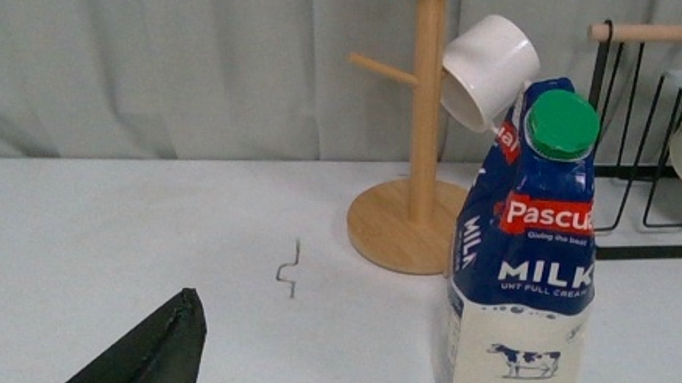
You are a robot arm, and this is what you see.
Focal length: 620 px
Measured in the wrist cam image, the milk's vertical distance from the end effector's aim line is 133 mm down.
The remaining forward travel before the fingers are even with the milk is 147 mm.
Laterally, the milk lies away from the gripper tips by 55 mm to the right.
